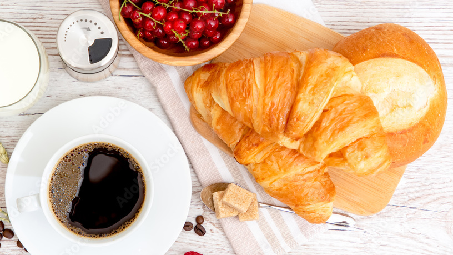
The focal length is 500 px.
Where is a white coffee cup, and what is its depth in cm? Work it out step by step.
Location: (44, 191)
Endpoints: (18, 205), (151, 176)
Apparent size = √((151 − 18)² + (205 − 176)²) = 136 px
Physical size ≈ 10.7 cm
Depth = focal length × physical size / apparent size = 500 × 10.7 / 136 = 39.3 cm
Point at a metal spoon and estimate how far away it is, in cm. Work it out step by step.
Location: (222, 186)
Endpoints: (200, 191), (355, 223)
Apparent size = √((355 − 200)² + (223 − 191)²) = 158 px
Physical size ≈ 13.9 cm
Depth = focal length × physical size / apparent size = 500 × 13.9 / 158 = 44.0 cm
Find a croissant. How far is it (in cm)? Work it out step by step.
Location: (293, 124)
Endpoints: (196, 70), (381, 170)
Apparent size = √((381 − 196)² + (170 − 70)²) = 210 px
Physical size ≈ 15.8 cm
Depth = focal length × physical size / apparent size = 500 × 15.8 / 210 = 37.6 cm
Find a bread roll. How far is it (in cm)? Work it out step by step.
Location: (399, 86)
Endpoints: (375, 26), (426, 150)
Apparent size = √((426 − 375)² + (150 − 26)²) = 134 px
Physical size ≈ 10.4 cm
Depth = focal length × physical size / apparent size = 500 × 10.4 / 134 = 38.8 cm
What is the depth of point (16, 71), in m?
0.392
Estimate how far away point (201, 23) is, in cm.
36.9
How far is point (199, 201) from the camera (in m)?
0.450
